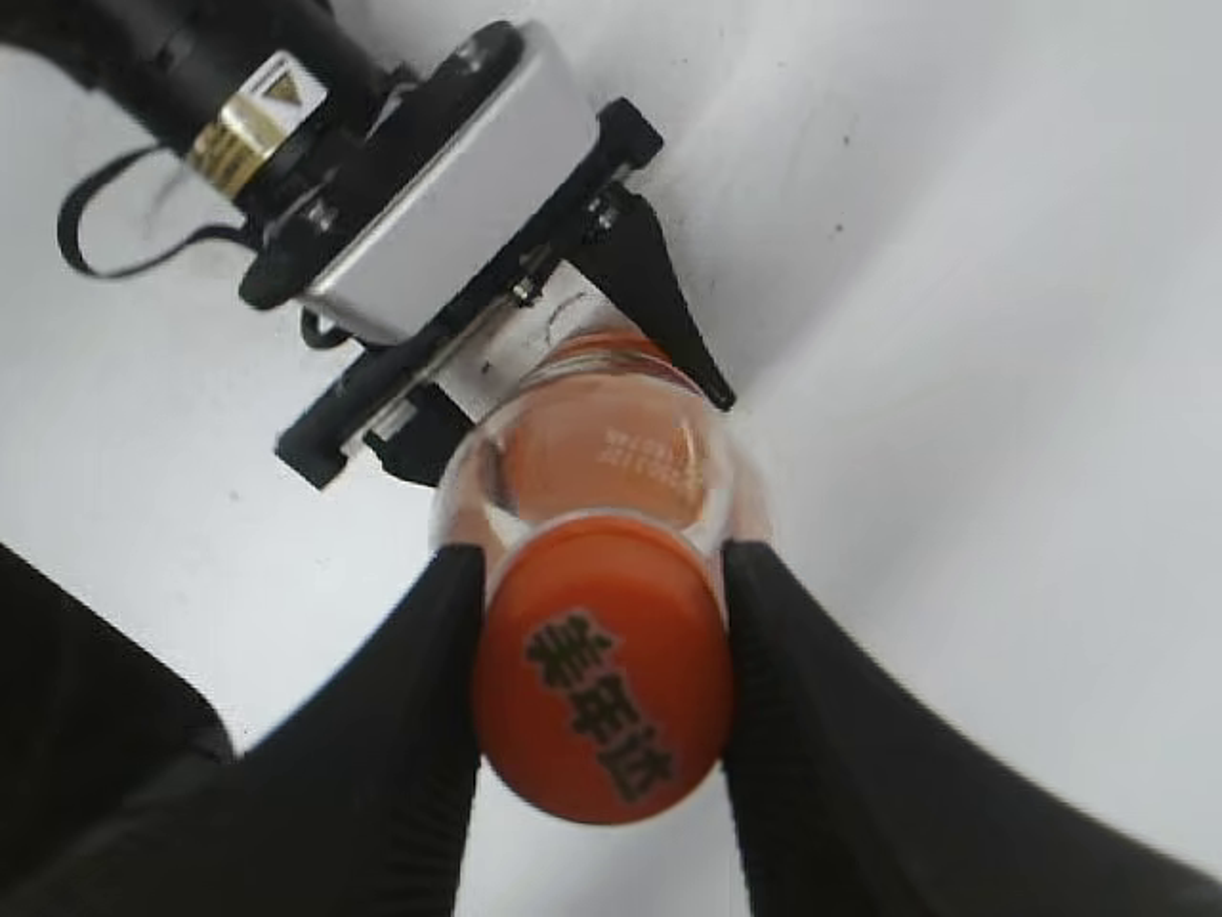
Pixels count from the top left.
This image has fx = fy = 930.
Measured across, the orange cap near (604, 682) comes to three centimetres.
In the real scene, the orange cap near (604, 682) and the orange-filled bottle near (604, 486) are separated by four centimetres, point to point.
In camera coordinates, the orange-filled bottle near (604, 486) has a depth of thirteen centimetres.
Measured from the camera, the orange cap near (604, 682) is ten centimetres away.
